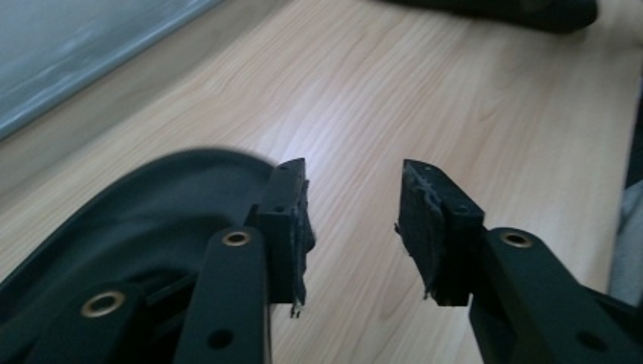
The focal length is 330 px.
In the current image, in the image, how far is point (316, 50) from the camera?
11.05 inches

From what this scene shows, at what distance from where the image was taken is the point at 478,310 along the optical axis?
0.076 metres

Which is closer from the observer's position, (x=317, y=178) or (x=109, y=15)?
(x=317, y=178)

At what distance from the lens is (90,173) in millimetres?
201

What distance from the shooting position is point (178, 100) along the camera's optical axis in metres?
0.234

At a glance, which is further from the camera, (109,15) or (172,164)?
(109,15)

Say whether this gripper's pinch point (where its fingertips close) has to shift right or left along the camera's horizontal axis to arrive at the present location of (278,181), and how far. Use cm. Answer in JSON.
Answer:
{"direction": "left", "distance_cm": 2.2}

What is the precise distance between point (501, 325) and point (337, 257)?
0.141m

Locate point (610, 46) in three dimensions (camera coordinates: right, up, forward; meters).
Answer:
(0.320, 0.151, 0.363)

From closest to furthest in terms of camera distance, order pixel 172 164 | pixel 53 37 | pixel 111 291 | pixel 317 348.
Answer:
pixel 111 291, pixel 317 348, pixel 172 164, pixel 53 37

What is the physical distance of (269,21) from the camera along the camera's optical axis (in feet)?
0.939

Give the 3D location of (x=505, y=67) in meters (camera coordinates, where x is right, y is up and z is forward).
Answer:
(0.177, 0.111, 0.315)

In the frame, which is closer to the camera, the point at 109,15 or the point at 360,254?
the point at 360,254

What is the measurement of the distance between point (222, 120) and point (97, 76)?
90 millimetres

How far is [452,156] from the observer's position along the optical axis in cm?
25.5

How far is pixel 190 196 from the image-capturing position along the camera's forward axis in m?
0.202

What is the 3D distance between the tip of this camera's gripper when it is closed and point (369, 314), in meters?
0.112

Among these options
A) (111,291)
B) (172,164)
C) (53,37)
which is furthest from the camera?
(53,37)

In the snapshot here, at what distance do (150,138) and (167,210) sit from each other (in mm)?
55

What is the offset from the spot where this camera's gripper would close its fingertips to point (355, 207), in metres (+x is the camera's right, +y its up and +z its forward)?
(0.013, -0.015, 0.110)

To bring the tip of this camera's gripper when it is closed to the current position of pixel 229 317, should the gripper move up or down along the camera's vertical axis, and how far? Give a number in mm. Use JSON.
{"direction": "down", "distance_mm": 20}

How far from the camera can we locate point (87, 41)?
0.236 metres

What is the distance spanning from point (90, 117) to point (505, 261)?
0.250 meters

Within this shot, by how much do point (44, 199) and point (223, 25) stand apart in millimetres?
183

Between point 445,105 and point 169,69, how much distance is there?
22.2cm

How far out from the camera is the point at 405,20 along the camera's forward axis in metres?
0.320

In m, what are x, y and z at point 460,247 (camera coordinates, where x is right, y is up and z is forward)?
(0.033, -0.016, 0.078)
